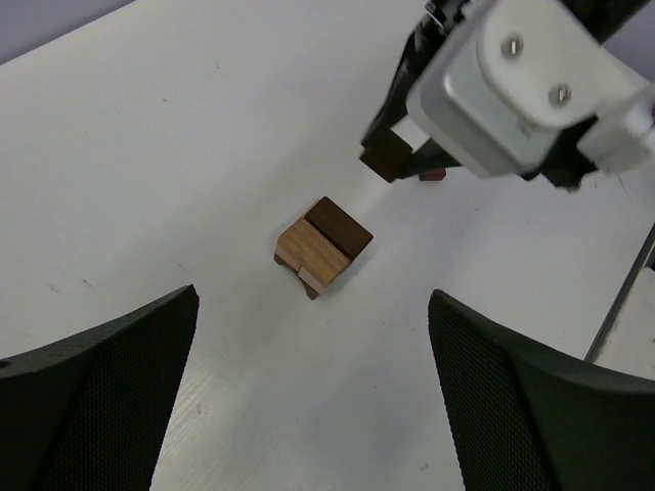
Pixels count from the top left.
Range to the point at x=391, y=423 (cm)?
~37.9 centimeters.
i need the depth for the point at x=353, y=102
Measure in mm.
~514 millimeters.
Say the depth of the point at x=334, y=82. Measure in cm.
~52.1 centimeters.
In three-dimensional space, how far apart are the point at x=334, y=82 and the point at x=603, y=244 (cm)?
~40.4 centimeters.
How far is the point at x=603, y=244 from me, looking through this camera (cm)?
~50.6 centimeters.
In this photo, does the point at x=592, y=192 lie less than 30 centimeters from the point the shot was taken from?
No.
